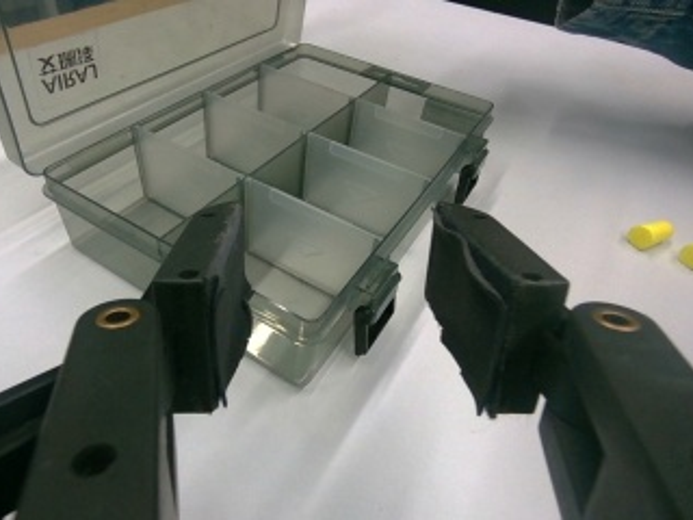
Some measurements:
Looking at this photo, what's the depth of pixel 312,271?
~20.4cm.
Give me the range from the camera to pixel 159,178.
~21.7cm.
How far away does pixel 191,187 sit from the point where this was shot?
~21.0cm.
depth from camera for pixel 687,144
~37.0cm.
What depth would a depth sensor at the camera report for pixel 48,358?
~16.4cm.
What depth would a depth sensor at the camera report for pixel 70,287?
~18.8cm.
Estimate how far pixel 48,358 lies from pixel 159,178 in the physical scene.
~9.4cm.
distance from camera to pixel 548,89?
~40.9cm.
